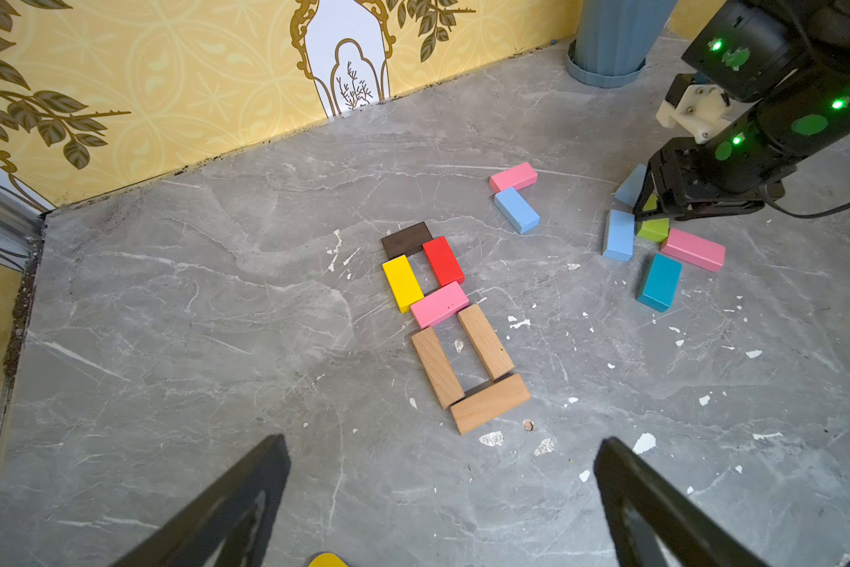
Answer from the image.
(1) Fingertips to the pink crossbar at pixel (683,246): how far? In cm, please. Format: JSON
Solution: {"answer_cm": 40.3}
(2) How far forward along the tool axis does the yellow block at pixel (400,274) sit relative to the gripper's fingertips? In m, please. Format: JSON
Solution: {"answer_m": 0.266}
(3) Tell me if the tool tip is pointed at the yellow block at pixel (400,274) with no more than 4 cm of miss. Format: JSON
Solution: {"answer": false}
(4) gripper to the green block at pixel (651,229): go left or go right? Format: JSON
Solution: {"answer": "right"}
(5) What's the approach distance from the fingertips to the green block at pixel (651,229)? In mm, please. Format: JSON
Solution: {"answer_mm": 298}
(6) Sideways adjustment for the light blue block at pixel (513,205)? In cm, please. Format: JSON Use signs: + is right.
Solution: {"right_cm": 10.1}
